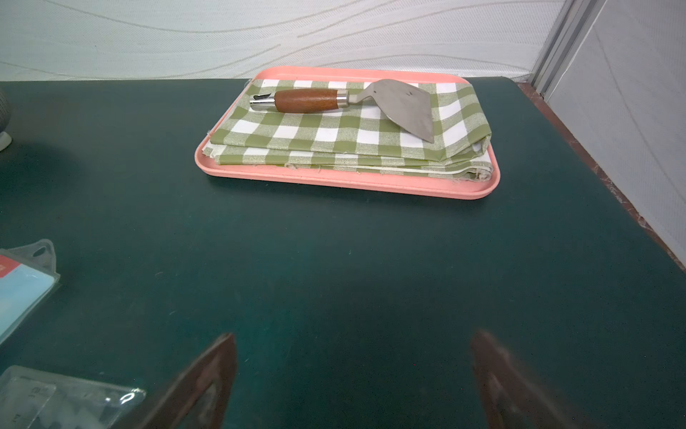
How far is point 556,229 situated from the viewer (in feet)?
0.714

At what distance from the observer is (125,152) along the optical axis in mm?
283

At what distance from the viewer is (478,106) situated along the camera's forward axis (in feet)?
0.902

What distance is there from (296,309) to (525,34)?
0.470 metres

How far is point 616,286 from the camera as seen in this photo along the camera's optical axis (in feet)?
0.608

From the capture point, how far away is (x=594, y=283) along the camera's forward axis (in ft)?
0.611

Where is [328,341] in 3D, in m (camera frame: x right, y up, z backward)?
(-0.016, -0.083, -0.161)

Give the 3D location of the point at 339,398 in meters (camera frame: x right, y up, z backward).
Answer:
(-0.007, -0.105, -0.142)

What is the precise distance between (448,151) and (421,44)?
22.4 centimetres

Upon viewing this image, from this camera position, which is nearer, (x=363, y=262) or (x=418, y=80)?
(x=363, y=262)

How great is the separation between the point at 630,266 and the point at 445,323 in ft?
0.546

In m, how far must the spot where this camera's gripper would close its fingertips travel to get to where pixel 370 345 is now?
0.074

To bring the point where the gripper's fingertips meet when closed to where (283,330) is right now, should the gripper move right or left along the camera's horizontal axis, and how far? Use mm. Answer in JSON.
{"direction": "left", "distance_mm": 48}

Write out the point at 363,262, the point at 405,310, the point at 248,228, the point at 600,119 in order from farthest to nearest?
1. the point at 600,119
2. the point at 248,228
3. the point at 363,262
4. the point at 405,310

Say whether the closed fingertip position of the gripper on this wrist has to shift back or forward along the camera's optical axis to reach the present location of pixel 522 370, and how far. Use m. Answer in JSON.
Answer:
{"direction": "back", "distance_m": 0.022}

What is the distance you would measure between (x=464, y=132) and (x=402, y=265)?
15.3 cm

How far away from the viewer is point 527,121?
1.080 feet

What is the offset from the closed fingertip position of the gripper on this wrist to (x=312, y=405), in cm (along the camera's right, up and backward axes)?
(-2.3, -5.6, -4.5)

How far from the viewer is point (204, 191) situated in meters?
0.246

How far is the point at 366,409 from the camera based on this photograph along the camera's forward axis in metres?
0.139

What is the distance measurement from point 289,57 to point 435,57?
9.41 inches

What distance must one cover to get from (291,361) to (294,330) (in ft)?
0.057

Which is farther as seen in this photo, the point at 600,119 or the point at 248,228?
the point at 600,119

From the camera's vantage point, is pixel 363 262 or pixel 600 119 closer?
pixel 363 262

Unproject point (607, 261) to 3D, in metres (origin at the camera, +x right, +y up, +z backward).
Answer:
(0.211, -0.041, -0.198)

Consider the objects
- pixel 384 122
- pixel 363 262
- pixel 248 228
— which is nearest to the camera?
pixel 363 262

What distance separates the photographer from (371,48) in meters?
0.386
